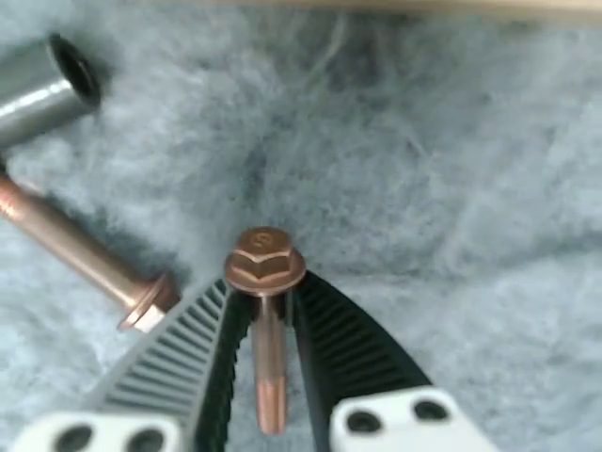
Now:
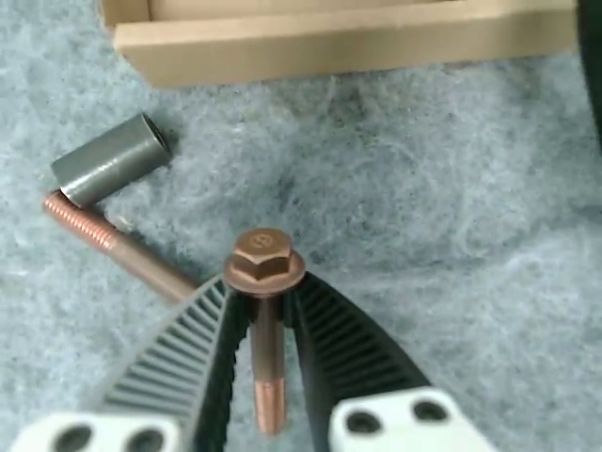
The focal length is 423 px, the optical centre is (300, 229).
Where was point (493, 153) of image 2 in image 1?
[521, 152]
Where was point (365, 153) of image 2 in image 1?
[363, 134]
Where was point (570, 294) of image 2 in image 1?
[549, 318]
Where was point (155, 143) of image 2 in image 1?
[76, 85]
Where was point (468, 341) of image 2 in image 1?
[434, 352]
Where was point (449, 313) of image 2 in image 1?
[418, 321]
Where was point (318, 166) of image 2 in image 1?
[300, 141]
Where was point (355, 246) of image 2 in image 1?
[327, 242]
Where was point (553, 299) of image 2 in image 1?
[530, 321]
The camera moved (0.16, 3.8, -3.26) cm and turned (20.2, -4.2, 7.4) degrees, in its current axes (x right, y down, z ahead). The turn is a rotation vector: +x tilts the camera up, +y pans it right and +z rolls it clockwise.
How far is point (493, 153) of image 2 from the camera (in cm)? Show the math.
In image 1: (521, 152)
Lens distortion: small
Without the rotation = (521, 152) rotated by (-20.2, 4.2, -7.4) degrees = (556, 271)
Parallax in y = 271 - 153 = 118 px
Pixels from centre = 271 - 229 = 42 px
Depth = (focal length * move down - pixels from centre * move ahead) / parallax = (423 * 3.8 - 42 * (-3.26)) / 118 = (1607.4 - (-136.92)) / 118 = 1744.32 / 118 = 14.8 cm
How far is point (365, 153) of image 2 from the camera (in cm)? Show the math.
In image 1: (363, 134)
Lens distortion: small
Without the rotation = (363, 134) rotated by (-20.2, 4.2, -7.4) degrees = (391, 275)
Parallax in y = 275 - 153 = 122 px
Pixels from centre = 275 - 229 = 46 px
Depth = (focal length * move down - pixels from centre * move ahead) / parallax = (423 * 3.8 - 46 * (-3.26)) / 122 = (1607.4 - (-149.96)) / 122 = 1757.36 / 122 = 14.4 cm
